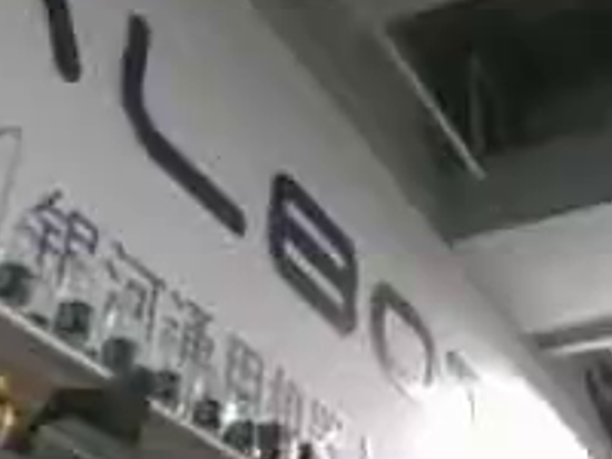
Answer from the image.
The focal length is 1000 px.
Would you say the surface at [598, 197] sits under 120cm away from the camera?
no
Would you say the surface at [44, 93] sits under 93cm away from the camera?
no
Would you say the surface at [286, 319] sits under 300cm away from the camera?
yes
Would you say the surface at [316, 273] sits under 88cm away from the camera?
no
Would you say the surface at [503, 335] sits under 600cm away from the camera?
yes
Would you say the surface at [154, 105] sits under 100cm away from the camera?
no
